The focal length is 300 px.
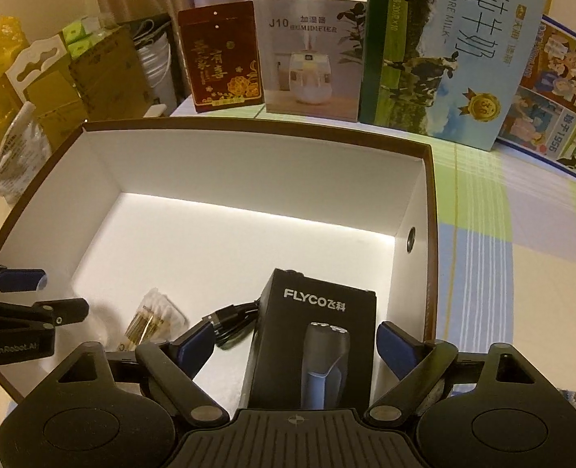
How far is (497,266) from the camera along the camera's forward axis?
0.849ft

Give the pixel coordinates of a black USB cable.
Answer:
(231,321)

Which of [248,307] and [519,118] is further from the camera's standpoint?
[519,118]

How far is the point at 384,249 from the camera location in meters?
0.276

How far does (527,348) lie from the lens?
0.677ft

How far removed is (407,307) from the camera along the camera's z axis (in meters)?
0.176

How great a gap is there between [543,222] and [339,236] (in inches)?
10.73

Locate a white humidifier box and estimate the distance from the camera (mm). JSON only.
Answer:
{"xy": [312, 53], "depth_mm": 325}

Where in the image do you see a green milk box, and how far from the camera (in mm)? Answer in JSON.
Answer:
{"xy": [446, 61], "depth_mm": 277}

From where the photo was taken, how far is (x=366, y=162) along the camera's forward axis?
8.63 inches

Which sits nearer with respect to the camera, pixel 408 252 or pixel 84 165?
pixel 408 252

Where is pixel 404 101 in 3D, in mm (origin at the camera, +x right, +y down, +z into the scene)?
(147, -171, 344)

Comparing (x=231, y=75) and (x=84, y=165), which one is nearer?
(x=84, y=165)

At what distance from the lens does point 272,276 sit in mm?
200

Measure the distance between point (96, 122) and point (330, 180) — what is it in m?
0.242

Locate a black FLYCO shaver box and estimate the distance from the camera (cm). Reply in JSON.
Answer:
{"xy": [316, 346], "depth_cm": 18.0}

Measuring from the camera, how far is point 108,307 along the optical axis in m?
0.260

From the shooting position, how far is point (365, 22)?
273mm

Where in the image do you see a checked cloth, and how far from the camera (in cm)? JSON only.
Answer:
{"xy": [520, 256], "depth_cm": 26.2}

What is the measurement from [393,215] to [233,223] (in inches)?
6.13

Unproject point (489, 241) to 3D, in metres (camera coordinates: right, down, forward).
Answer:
(0.215, 0.004, 0.276)

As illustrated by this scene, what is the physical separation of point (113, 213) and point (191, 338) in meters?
0.289
